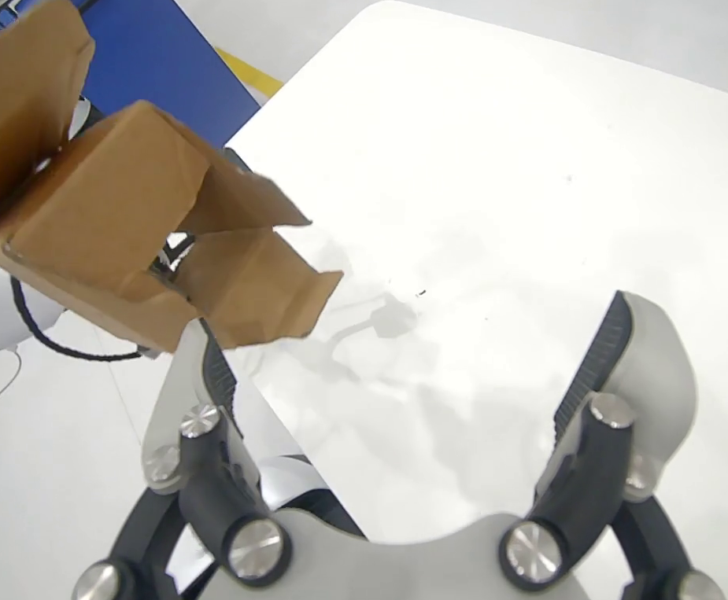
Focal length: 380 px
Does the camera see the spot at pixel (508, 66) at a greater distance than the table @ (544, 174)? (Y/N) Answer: Y.
